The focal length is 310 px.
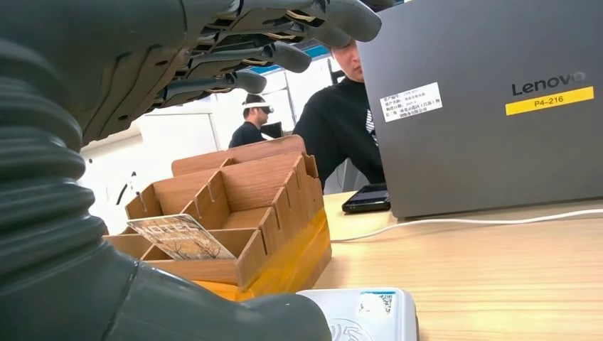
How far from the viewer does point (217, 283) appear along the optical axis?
0.637ft

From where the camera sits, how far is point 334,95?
2.567 feet
